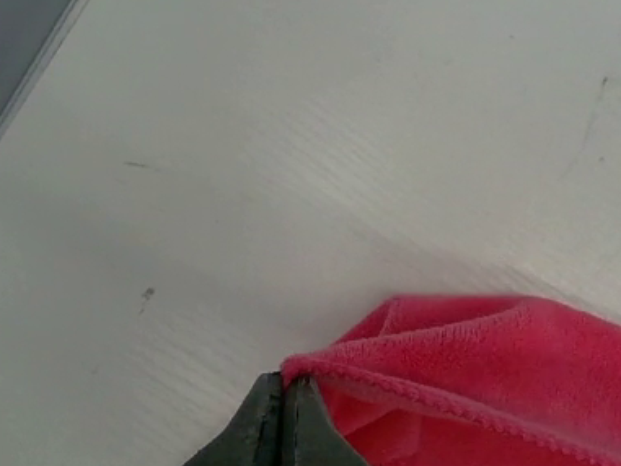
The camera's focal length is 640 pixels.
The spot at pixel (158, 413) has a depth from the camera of 23.6 cm.
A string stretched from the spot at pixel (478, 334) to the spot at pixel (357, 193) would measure 6.7 cm.
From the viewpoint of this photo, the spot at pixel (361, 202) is 23.4 cm away.
